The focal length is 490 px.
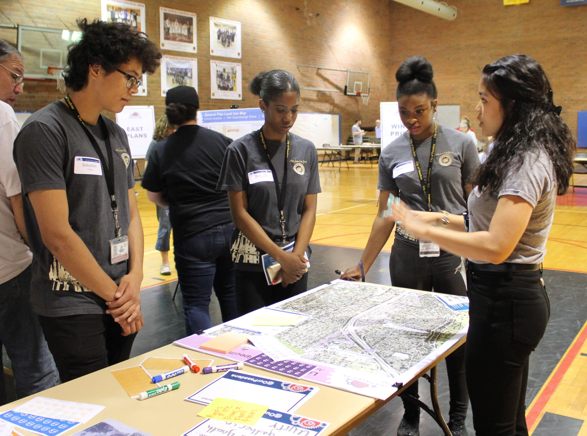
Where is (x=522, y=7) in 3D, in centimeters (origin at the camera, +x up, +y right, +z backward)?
(656, 714, -1525)

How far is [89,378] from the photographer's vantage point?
1245mm

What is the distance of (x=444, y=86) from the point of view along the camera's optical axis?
55.6 ft

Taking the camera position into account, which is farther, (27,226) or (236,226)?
(236,226)

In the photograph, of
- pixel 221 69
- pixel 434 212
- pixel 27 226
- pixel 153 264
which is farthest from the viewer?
pixel 221 69

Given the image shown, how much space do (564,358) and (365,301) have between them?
1681 millimetres

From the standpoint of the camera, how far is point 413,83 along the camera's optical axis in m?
2.03

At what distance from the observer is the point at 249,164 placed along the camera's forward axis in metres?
2.02

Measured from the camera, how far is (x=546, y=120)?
4.18 feet

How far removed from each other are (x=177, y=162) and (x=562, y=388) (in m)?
2.23

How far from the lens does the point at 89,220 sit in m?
1.46

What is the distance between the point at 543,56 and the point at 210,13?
10119 mm

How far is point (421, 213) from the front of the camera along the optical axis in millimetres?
1590

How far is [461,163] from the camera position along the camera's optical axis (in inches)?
80.8

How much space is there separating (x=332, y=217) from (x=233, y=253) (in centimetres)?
561

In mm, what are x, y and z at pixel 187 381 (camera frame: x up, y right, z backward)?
(-412, -266, -1229)

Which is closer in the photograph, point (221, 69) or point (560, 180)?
point (560, 180)

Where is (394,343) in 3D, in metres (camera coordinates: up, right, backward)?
(-0.37, 0.30, -1.43)

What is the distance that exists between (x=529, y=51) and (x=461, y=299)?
52.0 feet

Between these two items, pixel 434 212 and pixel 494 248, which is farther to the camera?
pixel 434 212

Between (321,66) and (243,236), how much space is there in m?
14.7

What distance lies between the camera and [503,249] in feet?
4.05

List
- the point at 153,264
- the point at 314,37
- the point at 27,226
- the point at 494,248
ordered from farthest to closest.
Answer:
the point at 314,37, the point at 153,264, the point at 27,226, the point at 494,248
